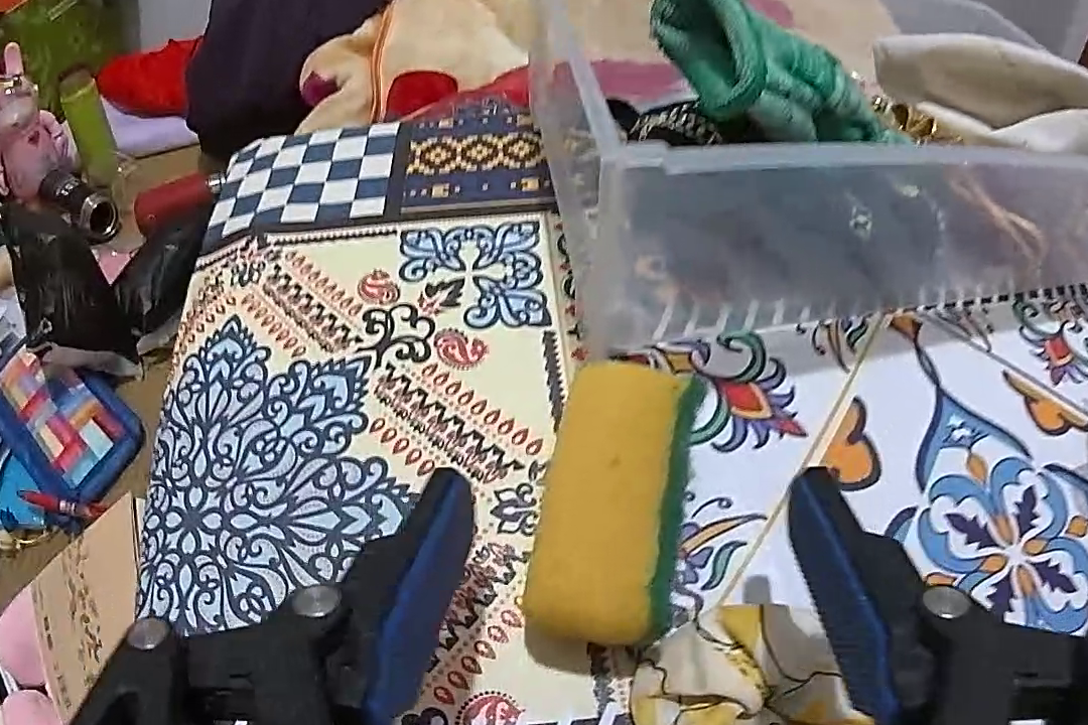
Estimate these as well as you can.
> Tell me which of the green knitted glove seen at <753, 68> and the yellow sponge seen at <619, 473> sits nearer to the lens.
yellow sponge
